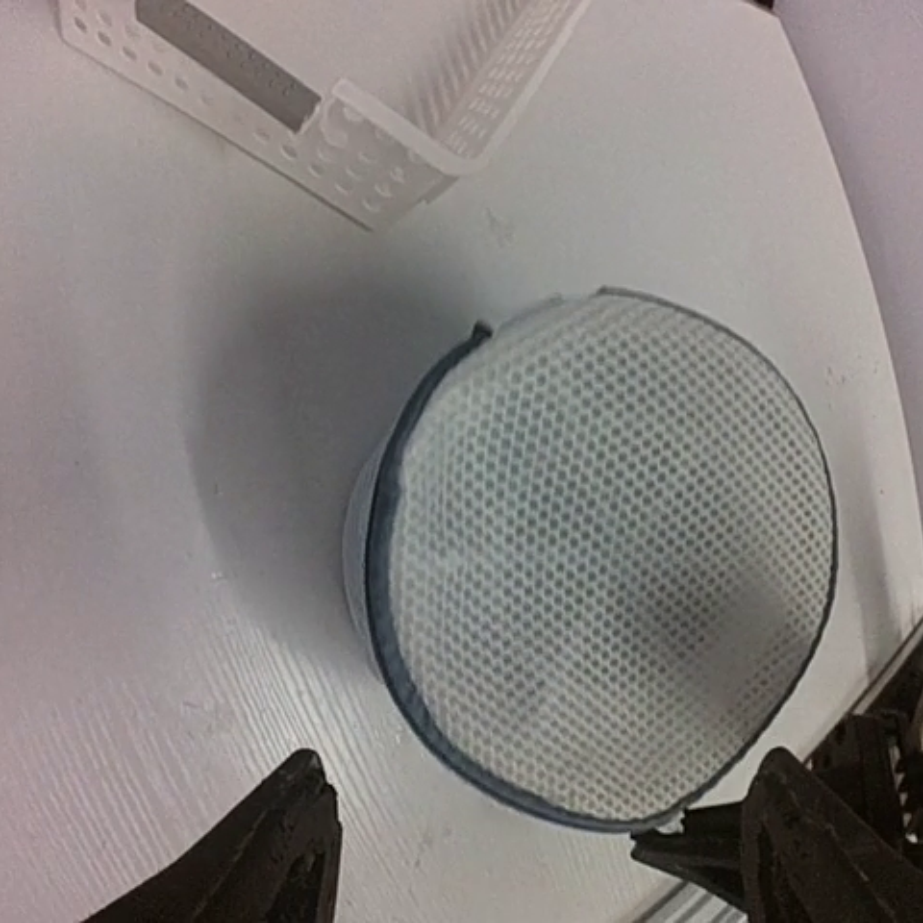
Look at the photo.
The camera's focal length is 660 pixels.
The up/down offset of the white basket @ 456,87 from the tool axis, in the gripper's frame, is 13 cm up.
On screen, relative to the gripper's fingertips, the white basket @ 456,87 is higher.
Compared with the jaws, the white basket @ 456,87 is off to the left.
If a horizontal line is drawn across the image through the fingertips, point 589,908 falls below it.
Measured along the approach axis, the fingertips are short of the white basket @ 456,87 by 32 cm.
